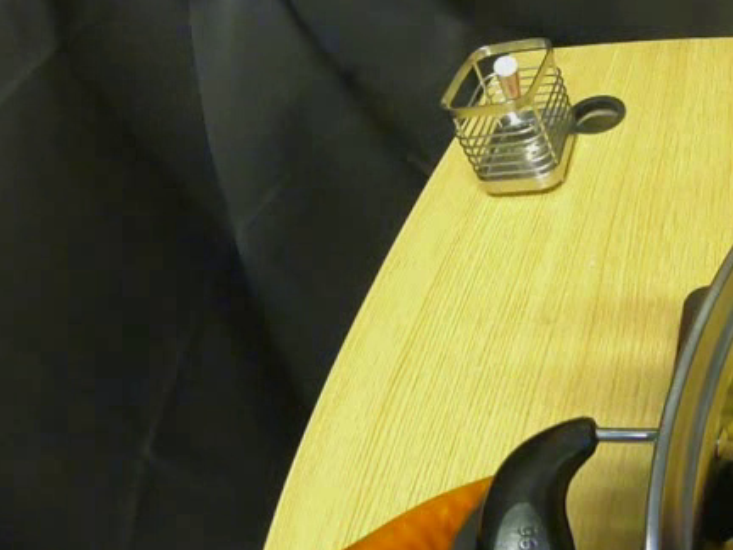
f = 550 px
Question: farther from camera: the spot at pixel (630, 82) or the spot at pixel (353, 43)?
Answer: spot at pixel (353, 43)

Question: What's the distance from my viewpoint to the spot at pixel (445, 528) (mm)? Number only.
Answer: 112

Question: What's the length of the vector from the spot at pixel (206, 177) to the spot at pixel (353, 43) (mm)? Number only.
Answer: 271

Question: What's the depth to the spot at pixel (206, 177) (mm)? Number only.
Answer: 645

